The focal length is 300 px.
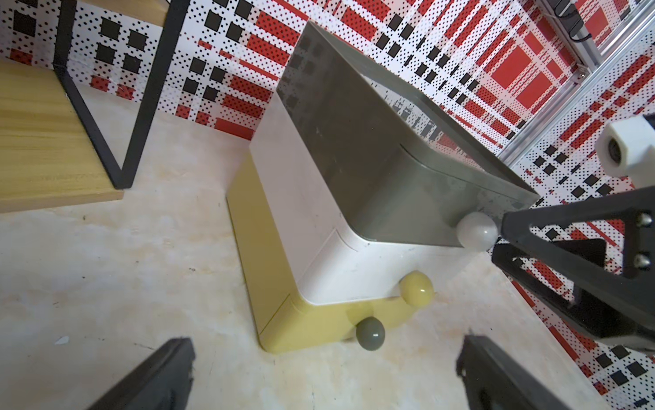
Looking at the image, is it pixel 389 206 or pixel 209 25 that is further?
pixel 209 25

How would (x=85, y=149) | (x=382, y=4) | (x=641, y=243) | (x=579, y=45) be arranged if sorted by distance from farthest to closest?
(x=579, y=45) > (x=382, y=4) > (x=85, y=149) > (x=641, y=243)

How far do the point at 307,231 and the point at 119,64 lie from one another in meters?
0.38

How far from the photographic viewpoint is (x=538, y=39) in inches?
23.26

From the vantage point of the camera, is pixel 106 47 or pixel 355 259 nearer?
pixel 355 259

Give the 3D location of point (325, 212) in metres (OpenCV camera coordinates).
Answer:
(-0.002, 0.004, 0.222)

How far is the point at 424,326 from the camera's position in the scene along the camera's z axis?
1.379ft

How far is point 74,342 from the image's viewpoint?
0.20 m

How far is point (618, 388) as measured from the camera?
0.60 m

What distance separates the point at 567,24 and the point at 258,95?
0.58m

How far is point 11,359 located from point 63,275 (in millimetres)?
57

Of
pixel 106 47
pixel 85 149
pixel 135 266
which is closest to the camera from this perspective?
pixel 135 266

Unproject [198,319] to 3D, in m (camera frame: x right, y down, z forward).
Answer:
(-0.109, 0.089, 0.256)

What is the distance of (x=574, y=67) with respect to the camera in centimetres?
67.5

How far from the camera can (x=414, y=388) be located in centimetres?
33.7

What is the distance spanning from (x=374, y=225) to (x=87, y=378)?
0.668 feet

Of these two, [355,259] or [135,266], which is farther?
[135,266]

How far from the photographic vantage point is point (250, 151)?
1.087ft

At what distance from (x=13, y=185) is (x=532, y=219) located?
37.9cm

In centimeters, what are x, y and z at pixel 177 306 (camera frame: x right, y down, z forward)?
(-12.6, 7.9, 25.4)

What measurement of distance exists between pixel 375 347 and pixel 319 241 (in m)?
0.14

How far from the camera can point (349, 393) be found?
289 millimetres

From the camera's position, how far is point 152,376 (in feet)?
0.27
